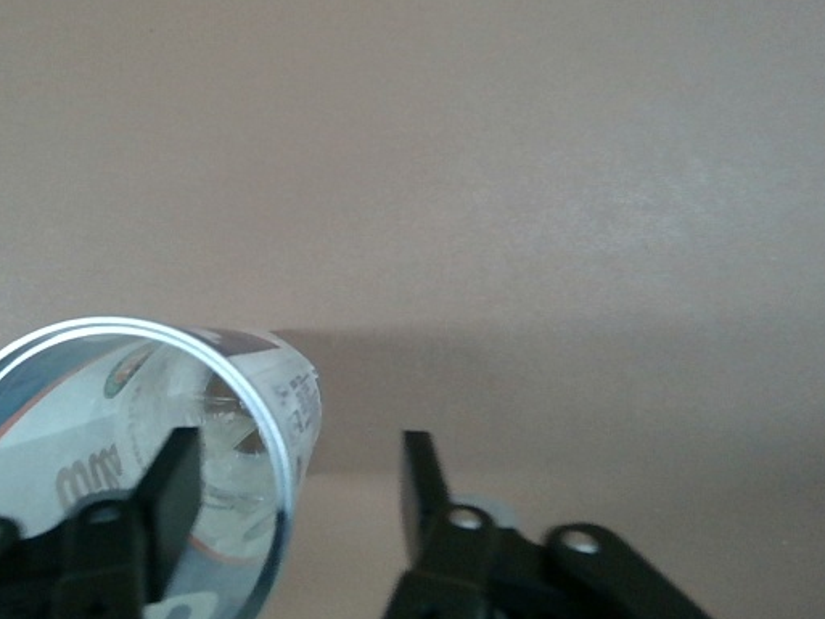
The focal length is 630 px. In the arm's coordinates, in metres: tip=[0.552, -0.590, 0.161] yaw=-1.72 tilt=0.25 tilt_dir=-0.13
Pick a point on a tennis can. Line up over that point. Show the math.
Tennis can: at (95, 438)
Spot straight below the gripper: (300, 485)
Gap right in the image ≈ -0.072 m
Gap up in the image ≈ 0.007 m
Image right, in the arm's axes = (cos(yaw), sin(yaw)) = (cos(-1.72), sin(-1.72)) = (-0.149, -0.989)
Image up, in the arm's axes = (-sin(yaw), cos(yaw)) = (0.989, -0.149)
Move = gap right × image right + gap up × image up = -0.072 × (-0.149, -0.989) + 0.007 × (0.989, -0.149) = (0.018, 0.070) m
Goal = tip + move = (0.552, -0.590) + (0.018, 0.070) = (0.570, -0.520) m
Distance to move = √(0.018² + 0.070²) = 0.072 m
Lined up to begin with (within 0.02 m)? 0.072 ≥ 0.02, so no
